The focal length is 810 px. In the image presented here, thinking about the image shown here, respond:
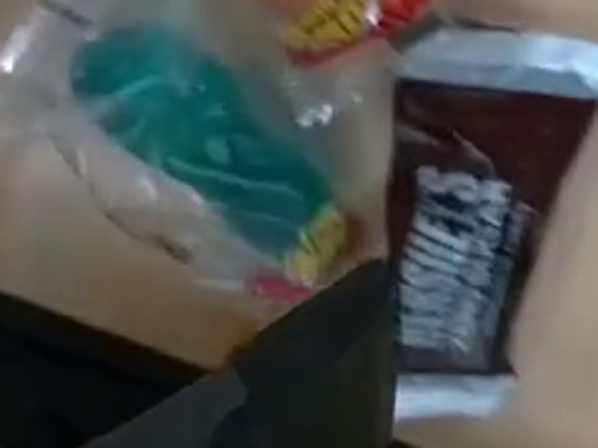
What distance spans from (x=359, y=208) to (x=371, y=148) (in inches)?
0.45

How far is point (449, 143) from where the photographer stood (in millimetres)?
121

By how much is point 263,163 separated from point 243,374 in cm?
5.5

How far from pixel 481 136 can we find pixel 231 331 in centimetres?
6.3

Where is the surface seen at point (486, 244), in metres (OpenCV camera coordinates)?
(0.031, 0.003, 0.132)

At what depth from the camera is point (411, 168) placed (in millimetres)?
125

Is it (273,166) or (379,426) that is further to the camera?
(273,166)

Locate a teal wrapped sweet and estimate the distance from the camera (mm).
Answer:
[186, 138], 124 mm

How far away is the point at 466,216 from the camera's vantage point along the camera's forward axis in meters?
0.129

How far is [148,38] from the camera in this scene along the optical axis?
0.399 feet

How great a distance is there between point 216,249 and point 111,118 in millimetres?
28

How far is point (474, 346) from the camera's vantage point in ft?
0.483

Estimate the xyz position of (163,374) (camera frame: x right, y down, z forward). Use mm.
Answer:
(-24, 27, 160)

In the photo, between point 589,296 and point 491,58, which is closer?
point 491,58

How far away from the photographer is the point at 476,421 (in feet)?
0.539

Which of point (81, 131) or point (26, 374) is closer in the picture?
point (81, 131)

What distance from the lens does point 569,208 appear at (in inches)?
5.10

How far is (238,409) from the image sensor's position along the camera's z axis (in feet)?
0.227

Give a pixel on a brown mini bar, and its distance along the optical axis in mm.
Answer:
(469, 229), 130 mm
